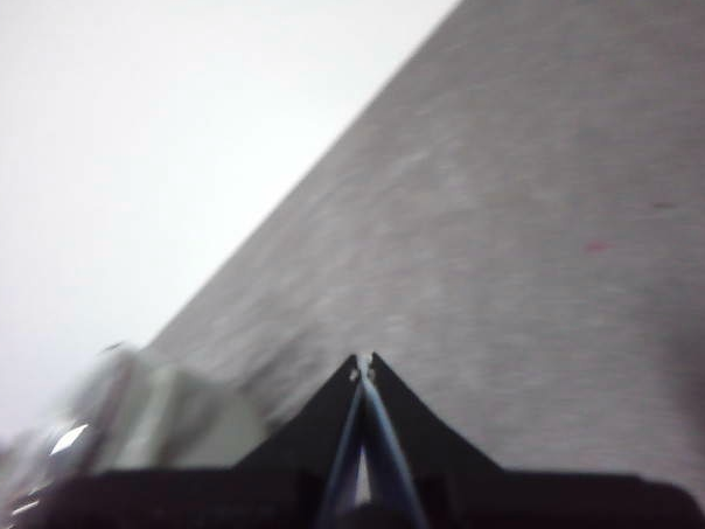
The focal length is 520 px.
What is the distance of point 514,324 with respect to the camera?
29.0 centimetres

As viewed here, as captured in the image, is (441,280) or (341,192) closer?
(441,280)

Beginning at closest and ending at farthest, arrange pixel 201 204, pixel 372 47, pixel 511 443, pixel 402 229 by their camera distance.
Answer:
pixel 511 443 → pixel 402 229 → pixel 372 47 → pixel 201 204

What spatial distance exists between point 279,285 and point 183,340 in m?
0.311

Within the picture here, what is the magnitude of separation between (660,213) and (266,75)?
2.034 feet

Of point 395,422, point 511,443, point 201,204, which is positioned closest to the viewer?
point 395,422

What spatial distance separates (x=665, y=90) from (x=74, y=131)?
0.797m

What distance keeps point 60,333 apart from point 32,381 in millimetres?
182

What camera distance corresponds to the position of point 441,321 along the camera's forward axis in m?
0.343

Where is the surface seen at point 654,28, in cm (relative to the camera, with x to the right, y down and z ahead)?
(19.2, -15.0, 33.2)

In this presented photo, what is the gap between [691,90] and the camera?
0.914ft

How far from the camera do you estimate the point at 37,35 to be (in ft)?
2.392

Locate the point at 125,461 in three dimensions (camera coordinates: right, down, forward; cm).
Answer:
(-13.1, 11.4, 30.8)

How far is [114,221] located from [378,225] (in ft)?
1.941

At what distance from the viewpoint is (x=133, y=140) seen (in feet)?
2.687

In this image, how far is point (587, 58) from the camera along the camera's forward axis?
1.228ft

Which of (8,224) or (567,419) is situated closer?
(567,419)

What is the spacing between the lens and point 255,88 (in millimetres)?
765

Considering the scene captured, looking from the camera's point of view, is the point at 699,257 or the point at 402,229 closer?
the point at 699,257

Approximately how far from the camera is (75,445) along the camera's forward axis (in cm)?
34.5

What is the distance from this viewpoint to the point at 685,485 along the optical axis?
0.598 ft

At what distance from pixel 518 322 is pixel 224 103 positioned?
628mm

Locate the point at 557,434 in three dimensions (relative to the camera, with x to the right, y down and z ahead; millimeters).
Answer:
(91, 76, 233)
